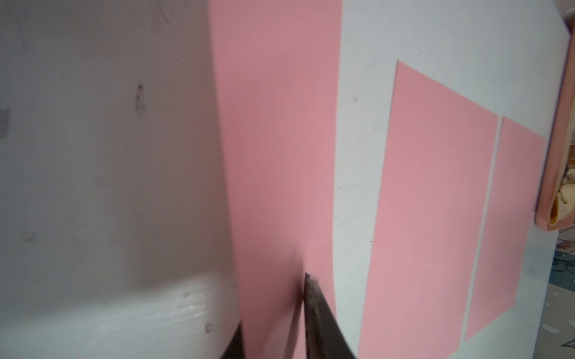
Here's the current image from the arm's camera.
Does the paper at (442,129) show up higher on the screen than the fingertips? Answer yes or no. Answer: yes
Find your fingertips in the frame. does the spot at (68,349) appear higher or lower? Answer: lower
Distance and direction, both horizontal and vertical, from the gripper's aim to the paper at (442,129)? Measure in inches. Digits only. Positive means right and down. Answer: 6, -2
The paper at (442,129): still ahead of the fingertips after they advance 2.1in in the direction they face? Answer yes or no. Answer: yes
